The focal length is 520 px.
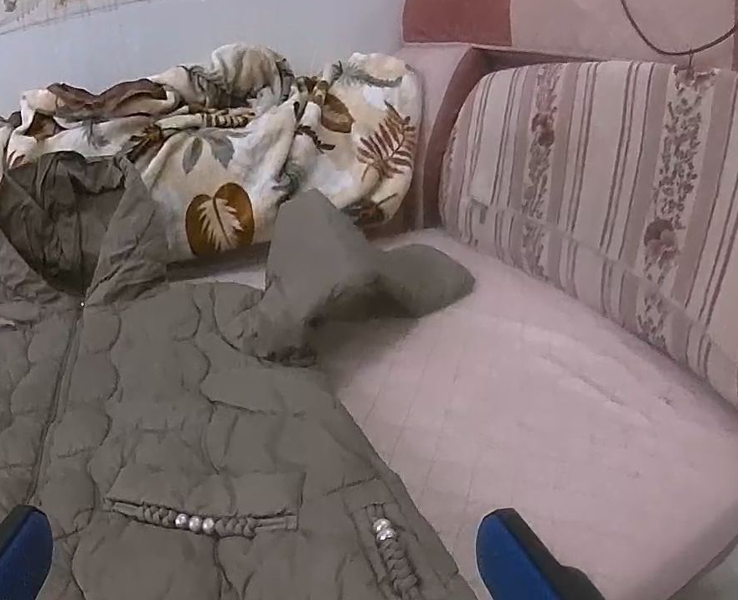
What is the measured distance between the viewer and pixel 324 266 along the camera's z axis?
50.9 cm

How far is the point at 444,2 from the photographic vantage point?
939 mm

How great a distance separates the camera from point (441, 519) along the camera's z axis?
354 mm

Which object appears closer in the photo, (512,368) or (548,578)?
(548,578)

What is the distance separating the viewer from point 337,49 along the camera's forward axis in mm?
1080

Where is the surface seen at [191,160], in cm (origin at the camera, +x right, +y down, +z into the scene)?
(-28.1, -23.5, 78.9)

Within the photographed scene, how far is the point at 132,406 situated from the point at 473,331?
391 millimetres

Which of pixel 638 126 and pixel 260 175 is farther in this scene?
pixel 260 175

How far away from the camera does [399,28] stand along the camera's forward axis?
3.661ft

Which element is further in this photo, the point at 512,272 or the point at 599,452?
the point at 512,272

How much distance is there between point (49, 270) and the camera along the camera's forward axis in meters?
0.636

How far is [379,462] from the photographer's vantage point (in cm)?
34.9

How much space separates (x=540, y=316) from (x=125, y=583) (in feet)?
1.853

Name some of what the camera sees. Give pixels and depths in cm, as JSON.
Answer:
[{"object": "jacket", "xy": [148, 495], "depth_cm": 31.5}, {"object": "striped cushion", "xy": [668, 235], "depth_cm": 51.1}]

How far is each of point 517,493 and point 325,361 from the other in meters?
0.257

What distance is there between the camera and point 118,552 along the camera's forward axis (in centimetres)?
26.6

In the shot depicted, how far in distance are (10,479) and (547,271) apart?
717mm

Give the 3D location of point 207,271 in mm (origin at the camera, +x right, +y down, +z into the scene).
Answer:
(-254, -47, 790)
